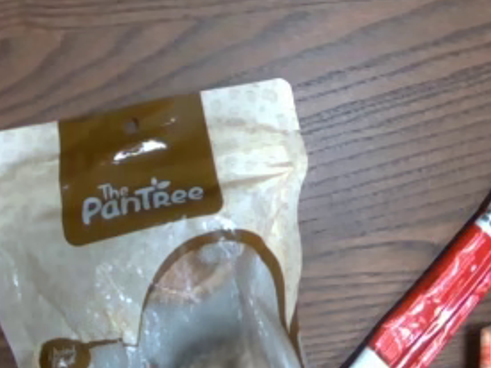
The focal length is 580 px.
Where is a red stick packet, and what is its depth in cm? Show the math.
Position in the image: (408, 338)
Endpoints: (419, 281), (465, 318)
Size in pixels = √((465 - 419)² + (318 - 281)²) = 59 px
Physical size ≈ 3.0 cm
Distance from the camera = focal length · physical size / size in pixels = 580 · 3.0 / 59 = 29.5 cm
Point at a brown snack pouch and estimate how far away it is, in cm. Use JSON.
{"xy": [132, 217], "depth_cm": 25.3}
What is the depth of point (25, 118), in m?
0.276
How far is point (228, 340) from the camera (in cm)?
26.3
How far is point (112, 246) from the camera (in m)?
0.250
